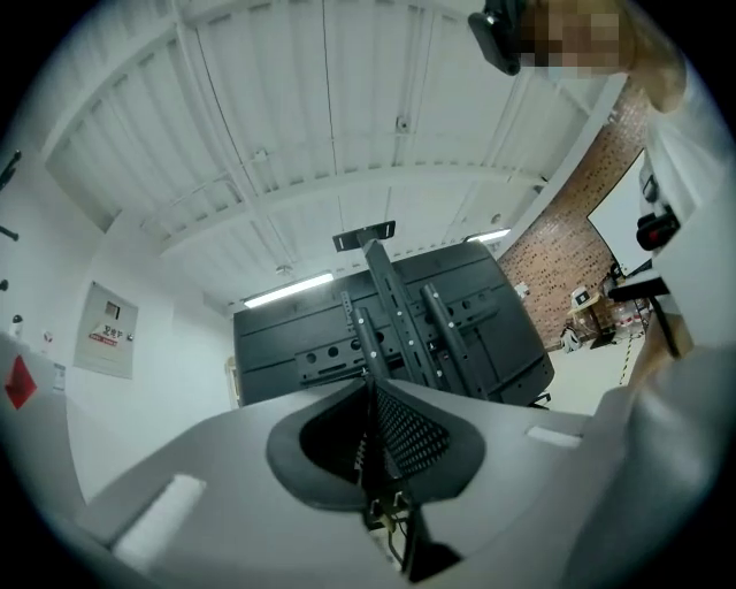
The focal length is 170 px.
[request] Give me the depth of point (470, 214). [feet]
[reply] 8.0 feet
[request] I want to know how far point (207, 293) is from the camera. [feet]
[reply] 6.7 feet
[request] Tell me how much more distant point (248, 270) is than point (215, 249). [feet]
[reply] 1.7 feet
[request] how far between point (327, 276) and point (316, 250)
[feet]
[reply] 1.4 feet
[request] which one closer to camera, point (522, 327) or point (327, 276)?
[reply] point (522, 327)
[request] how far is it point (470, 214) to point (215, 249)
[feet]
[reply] 11.8 feet
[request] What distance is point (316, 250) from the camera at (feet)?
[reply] 7.2 feet
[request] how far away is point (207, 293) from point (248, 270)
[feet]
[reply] 2.7 feet
